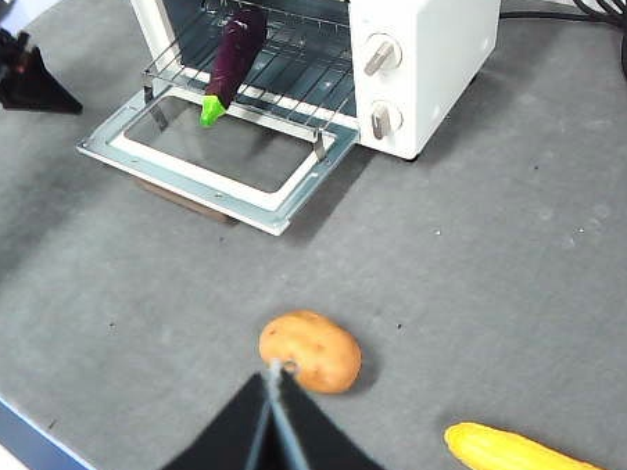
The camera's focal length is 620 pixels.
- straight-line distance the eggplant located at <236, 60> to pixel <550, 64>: 37 centimeters
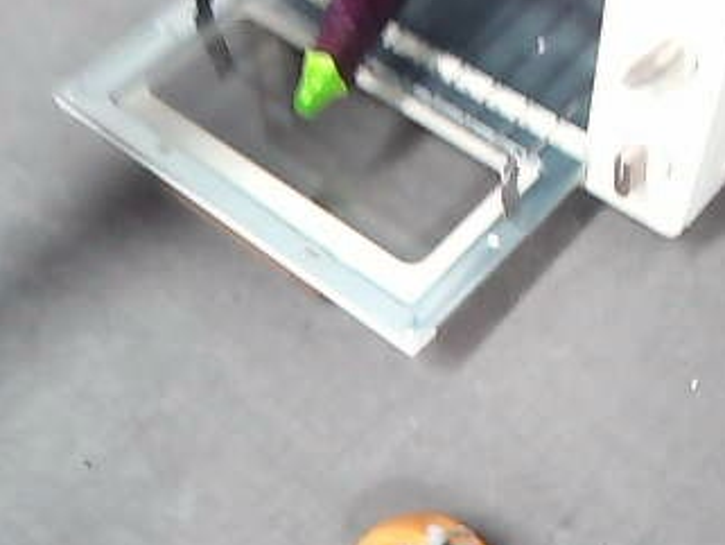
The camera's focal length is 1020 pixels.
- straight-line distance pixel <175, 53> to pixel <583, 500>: 38 centimeters
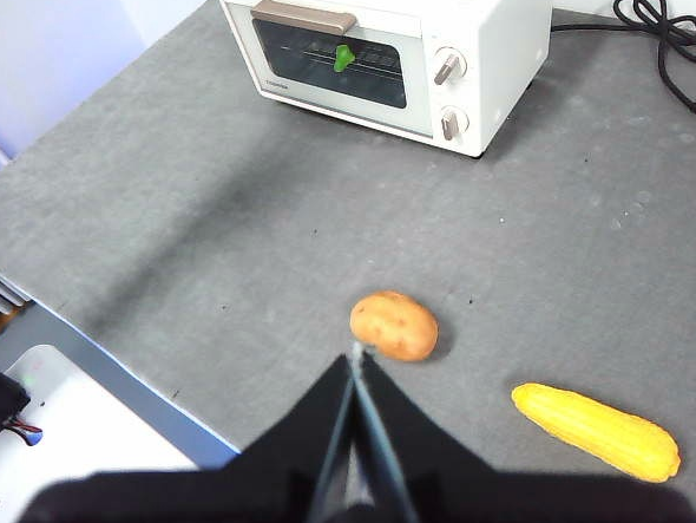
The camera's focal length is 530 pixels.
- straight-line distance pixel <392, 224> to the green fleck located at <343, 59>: 20 centimeters
